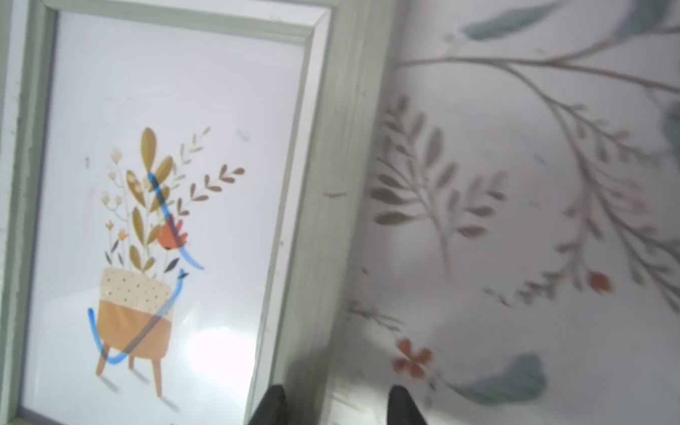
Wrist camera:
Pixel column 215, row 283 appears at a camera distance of 12 centimetres.
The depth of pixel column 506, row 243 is 10 centimetres.
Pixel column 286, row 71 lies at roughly 11 centimetres from the camera.
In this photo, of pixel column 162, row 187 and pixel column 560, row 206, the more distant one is pixel column 162, row 187.
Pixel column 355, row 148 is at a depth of 10 centimetres.
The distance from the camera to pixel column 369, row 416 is 11 centimetres.
